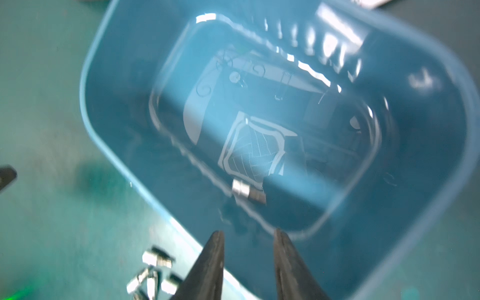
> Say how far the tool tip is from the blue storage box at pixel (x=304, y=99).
approx. 4.9 inches
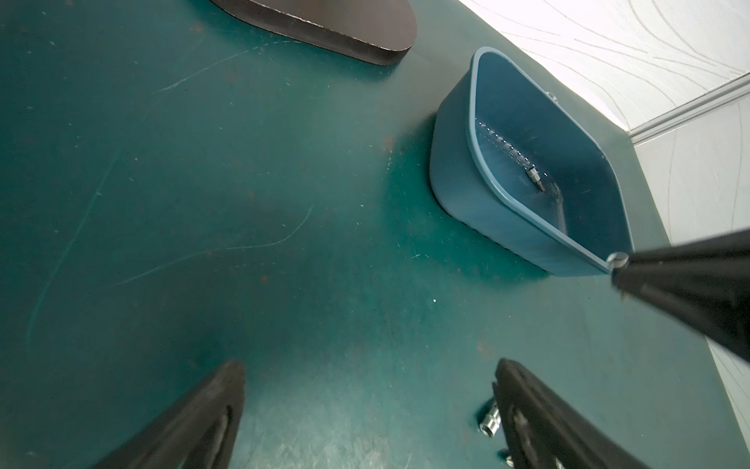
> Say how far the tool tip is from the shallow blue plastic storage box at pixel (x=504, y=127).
approx. 12.1 inches
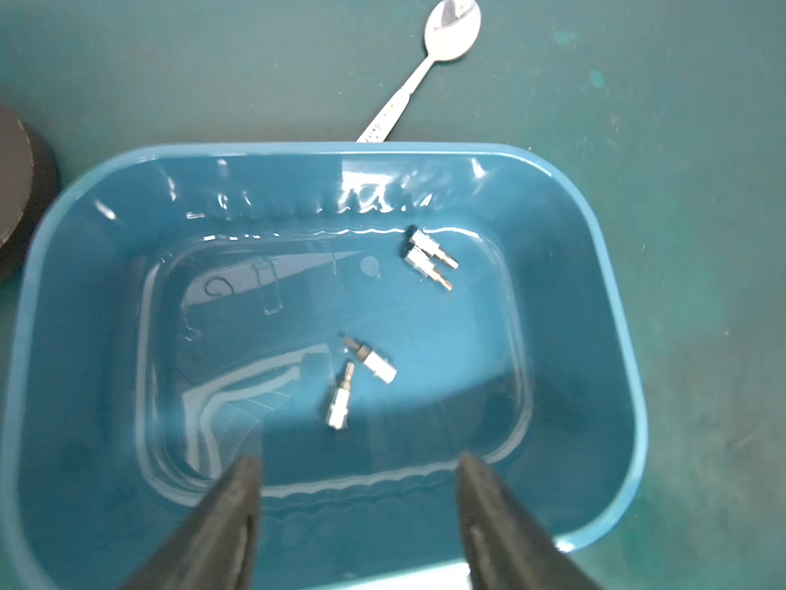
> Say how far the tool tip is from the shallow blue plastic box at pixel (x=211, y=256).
approx. 5.5 inches
